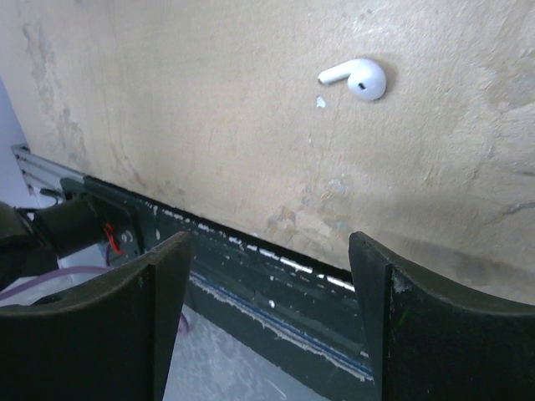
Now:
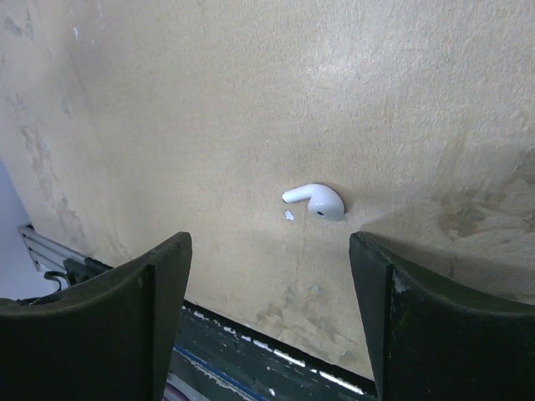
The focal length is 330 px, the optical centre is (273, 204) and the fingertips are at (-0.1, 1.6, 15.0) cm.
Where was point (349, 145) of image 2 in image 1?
[404, 10]
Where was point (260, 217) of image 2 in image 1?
[287, 107]
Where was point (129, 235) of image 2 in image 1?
[135, 144]
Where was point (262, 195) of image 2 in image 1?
[293, 80]
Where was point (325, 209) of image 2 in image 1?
[367, 83]
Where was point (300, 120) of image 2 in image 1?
out of view
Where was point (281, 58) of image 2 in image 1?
out of view
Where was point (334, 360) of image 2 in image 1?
[344, 264]
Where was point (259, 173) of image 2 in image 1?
[293, 55]
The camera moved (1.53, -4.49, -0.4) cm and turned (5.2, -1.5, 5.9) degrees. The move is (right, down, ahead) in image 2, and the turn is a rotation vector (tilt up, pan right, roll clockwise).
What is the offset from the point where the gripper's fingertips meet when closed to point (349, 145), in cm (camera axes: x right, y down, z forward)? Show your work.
In image 1: (404, 10)
Lens distortion: small
Without the rotation = (404, 10) rotated by (-5.2, 1.5, -5.9) degrees = (389, 35)
Disparity in y = 35 - 145 = -110 px
Pixels from centre = 35 - 204 = -169 px
Depth = (focal length · move down - pixels from centre · move ahead) / disparity = (330 · (-4.49) - (-169) · (-0.4)) / (-110) = (-1481.7 - 67.6) / (-110) = -1549.3 / (-110) = 14.1 cm
Right of the camera = (x - centre x) · depth / focal length = (349 - 273) · 14.1 / 330 = 3.2 cm
Down from the camera = (y - centre y) · depth / focal length = (145 - 204) · 14.1 / 330 = -2.5 cm
From the fingertips = (right, down, depth) - fingertips = (3.2, -2.5, 14.1) - (-0.1, 1.6, 15.0) = (3.3, -4.1, -0.9) cm
Is that point where the fingertips would close? no
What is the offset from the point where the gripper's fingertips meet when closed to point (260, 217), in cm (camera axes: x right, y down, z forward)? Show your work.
In image 1: (287, 107)
Lens distortion: small
Without the rotation = (287, 107) rotated by (-5.2, 1.5, -5.9) degrees = (287, 137)
Disparity in y = 137 - 217 = -80 px
Pixels from centre = 137 - 204 = -67 px
Depth = (focal length · move down - pixels from centre · move ahead) / disparity = (330 · (-4.49) - (-67) · (-0.4)) / (-80) = (-1481.7 - 26.8) / (-80) = -1508.5 / (-80) = 18.9 cm
Right of the camera = (x - centre x) · depth / focal length = (260 - 273) · 18.9 / 330 = -0.7 cm
Down from the camera = (y - centre y) · depth / focal length = (217 - 204) · 18.9 / 330 = 0.7 cm
From the fingertips = (right, down, depth) - fingertips = (-0.7, 0.7, 18.9) - (-0.1, 1.6, 15.0) = (-0.6, -0.9, 3.9) cm
Is that point where the fingertips would close? no
